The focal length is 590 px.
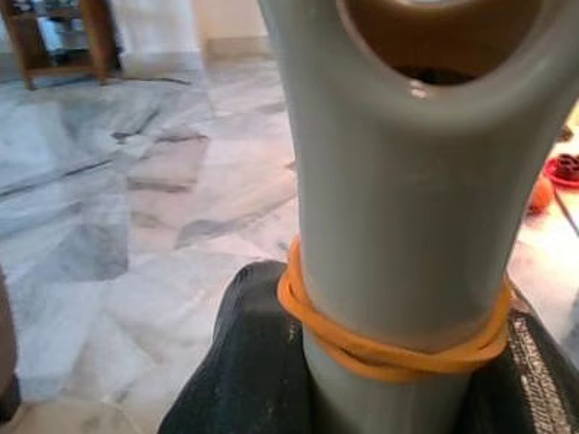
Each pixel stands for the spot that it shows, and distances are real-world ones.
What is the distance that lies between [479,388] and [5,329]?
3.343 feet

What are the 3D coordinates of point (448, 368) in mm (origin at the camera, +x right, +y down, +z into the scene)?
(17, 16, 61)

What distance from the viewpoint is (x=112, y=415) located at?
1.021 meters

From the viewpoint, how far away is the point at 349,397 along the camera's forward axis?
0.064 meters

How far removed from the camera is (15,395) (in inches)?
40.95

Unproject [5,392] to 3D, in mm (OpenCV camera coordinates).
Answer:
(-473, 294, 1000)

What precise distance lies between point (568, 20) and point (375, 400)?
4.7 cm

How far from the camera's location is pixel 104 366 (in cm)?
112.4

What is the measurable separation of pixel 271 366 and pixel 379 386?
1.3 centimetres

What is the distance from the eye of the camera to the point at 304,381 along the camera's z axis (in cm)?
6.7

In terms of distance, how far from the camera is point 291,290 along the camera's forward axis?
6.6 centimetres

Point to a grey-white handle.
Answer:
(397, 194)

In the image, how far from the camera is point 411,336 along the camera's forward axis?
59 millimetres

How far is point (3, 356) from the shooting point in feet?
3.161
